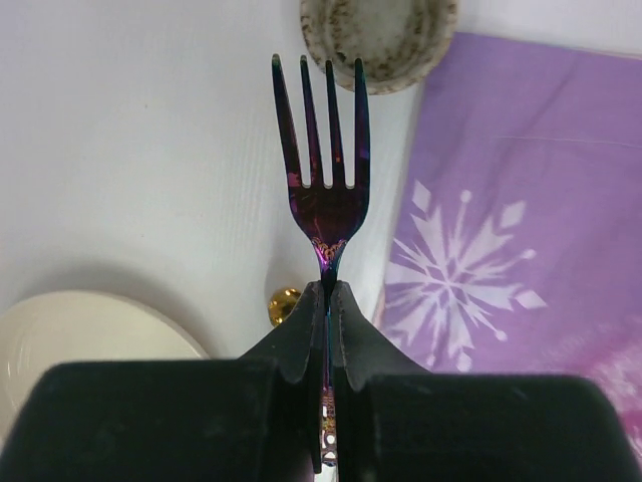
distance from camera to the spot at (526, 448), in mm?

29 mm

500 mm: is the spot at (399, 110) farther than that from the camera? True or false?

false

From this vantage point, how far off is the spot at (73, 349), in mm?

300 mm

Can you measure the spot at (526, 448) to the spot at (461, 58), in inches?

8.8 in

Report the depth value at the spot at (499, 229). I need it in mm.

237 mm

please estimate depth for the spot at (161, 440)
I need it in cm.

3.0 cm

